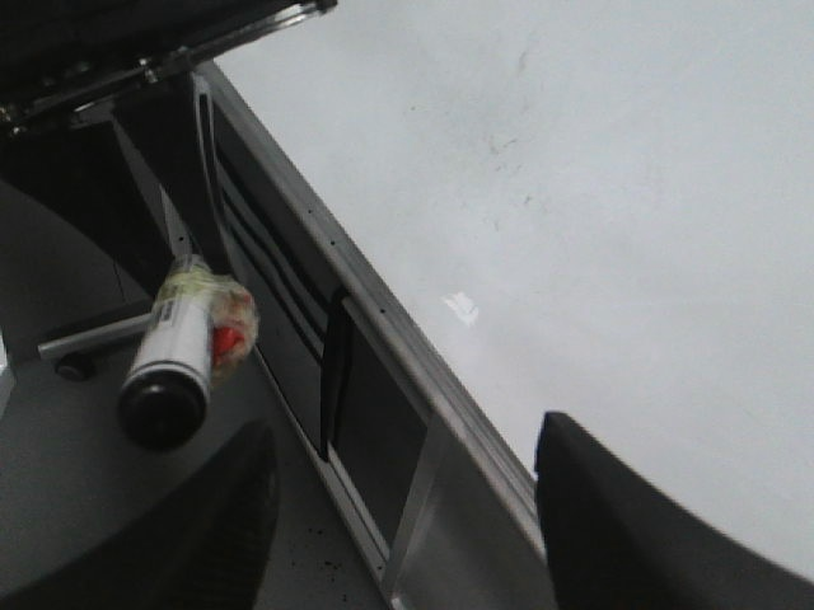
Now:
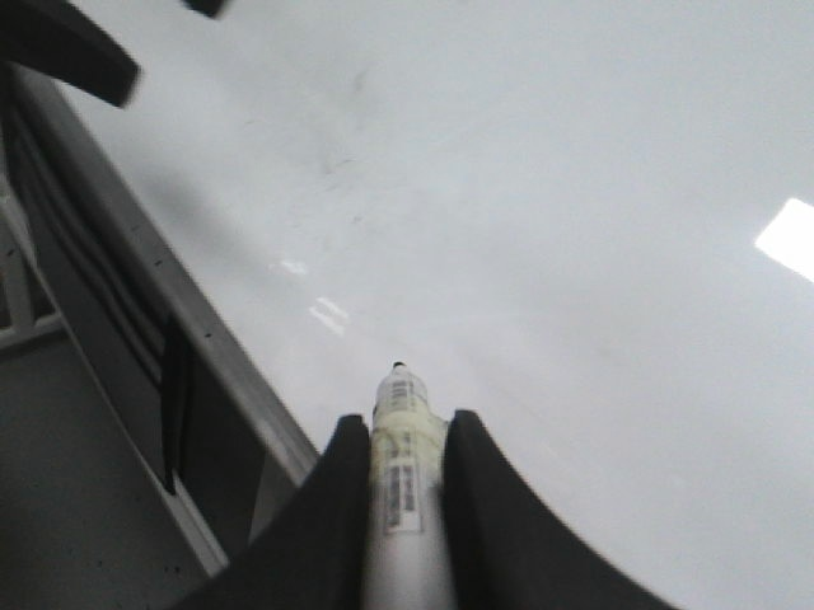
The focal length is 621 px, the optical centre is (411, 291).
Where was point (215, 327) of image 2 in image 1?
[389, 303]
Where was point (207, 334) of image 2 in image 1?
[382, 310]
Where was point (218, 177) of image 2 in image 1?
[386, 160]
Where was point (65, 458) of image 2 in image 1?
[224, 424]
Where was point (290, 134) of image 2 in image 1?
[457, 114]
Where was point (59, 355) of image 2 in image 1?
hidden
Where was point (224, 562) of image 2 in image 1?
[375, 529]
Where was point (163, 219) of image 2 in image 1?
[335, 203]
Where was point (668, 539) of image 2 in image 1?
out of view
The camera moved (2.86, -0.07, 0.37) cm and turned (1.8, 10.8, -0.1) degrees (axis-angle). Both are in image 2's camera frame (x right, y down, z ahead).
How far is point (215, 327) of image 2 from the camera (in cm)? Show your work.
Match in image 1: (389, 303)
Lens distortion: small
Without the rotation = (389, 303) rotated by (-1.8, -10.8, 0.1) degrees = (269, 323)
Parallax in x = 269 - 215 = 54 px
Pixels from centre = 269 - 411 = -142 px
Depth = (focal length * move right - pixels from centre * move ahead) / parallax = (621 * 2.86 - (-142) * 0.37) / 54 = (1776.06 - (-52.54)) / 54 = 1828.6 / 54 = 33.9 cm
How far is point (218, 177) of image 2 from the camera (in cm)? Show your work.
Match in image 1: (386, 160)
Lens distortion: small
Without the rotation = (386, 160) rotated by (-1.8, -10.8, 0.1) degrees = (267, 177)
Parallax in x = 267 - 218 = 49 px
Pixels from centre = 267 - 411 = -144 px
Depth = (focal length * move right - pixels from centre * move ahead) / parallax = (621 * 2.86 - (-144) * 0.37) / 49 = (1776.06 - (-53.28)) / 49 = 1829.34 / 49 = 37.3 cm
